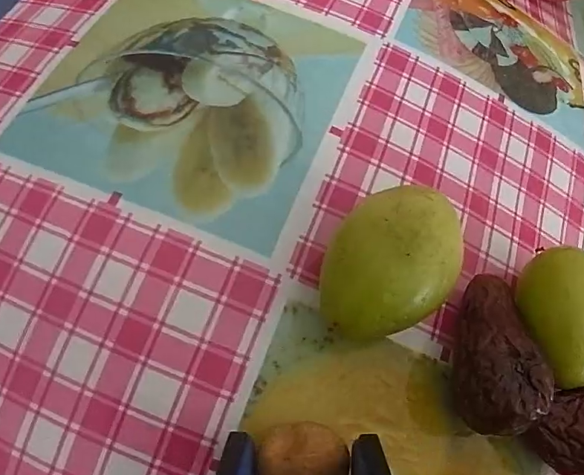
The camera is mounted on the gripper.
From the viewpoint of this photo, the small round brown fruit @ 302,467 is 0.107 m away.
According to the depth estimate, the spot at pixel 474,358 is 0.122 m from the camera.
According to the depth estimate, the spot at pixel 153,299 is 0.130 m from the camera.
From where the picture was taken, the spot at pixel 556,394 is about 0.126 m away.
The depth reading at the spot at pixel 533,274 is 0.138 m.
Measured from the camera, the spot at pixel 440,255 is 0.119 m away.
